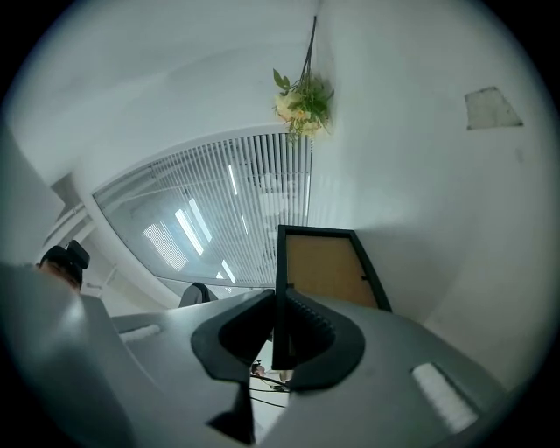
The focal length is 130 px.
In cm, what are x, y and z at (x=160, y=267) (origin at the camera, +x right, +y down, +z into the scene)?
(-125.9, 47.1, 109.1)

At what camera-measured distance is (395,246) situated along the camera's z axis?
0.105 m

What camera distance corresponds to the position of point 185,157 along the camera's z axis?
492 millimetres

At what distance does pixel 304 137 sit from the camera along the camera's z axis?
17.32 inches

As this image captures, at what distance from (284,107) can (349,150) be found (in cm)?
20.2

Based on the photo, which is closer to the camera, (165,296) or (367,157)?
(367,157)

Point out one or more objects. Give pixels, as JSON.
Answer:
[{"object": "brown backing", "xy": [326, 266]}]

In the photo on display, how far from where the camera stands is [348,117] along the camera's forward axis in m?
0.161

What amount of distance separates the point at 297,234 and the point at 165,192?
0.810 metres

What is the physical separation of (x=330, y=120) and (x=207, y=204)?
63.8cm

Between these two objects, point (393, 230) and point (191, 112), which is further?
point (191, 112)

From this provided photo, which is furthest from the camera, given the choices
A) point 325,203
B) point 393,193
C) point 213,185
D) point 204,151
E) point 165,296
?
point 165,296

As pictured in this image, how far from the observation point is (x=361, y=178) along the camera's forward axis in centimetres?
16.1

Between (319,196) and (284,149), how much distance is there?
0.779ft

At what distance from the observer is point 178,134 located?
16.88 inches

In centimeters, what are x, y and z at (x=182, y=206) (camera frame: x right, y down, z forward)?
(-54.1, -9.6, 64.4)

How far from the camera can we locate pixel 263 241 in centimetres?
77.8

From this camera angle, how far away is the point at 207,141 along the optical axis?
456 millimetres
